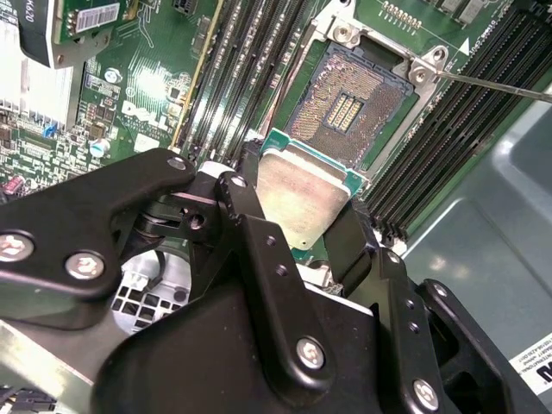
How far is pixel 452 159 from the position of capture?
0.20 meters

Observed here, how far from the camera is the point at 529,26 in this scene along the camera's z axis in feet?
0.53

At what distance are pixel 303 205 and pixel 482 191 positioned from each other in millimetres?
119

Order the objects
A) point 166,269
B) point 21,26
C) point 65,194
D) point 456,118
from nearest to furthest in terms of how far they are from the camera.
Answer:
point 65,194
point 21,26
point 456,118
point 166,269

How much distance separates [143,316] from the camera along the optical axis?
270mm

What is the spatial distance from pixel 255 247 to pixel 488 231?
0.16 metres

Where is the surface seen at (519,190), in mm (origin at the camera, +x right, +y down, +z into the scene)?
(129, -7, 178)

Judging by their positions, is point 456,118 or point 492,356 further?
point 456,118

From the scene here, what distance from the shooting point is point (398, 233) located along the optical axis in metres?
0.23

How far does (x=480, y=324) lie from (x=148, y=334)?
17.1 cm

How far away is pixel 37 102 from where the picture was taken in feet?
0.59

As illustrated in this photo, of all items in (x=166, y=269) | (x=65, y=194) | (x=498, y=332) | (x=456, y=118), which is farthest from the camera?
(x=166, y=269)

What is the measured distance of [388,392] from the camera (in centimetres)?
7.0

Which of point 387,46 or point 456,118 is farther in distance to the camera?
point 456,118

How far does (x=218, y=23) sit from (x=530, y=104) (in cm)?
17.3

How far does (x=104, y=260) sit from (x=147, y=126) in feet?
0.49

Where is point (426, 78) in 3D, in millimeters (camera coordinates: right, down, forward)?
(78, -65, 174)

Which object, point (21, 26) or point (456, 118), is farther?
point (456, 118)

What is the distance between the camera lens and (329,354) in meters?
0.07

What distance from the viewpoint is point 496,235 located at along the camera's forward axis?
18.0 centimetres

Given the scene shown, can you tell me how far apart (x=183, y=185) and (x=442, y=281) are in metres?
0.17

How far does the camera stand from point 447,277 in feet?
0.66

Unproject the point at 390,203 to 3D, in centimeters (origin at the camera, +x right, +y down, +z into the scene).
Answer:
(7.5, -0.1, 22.1)
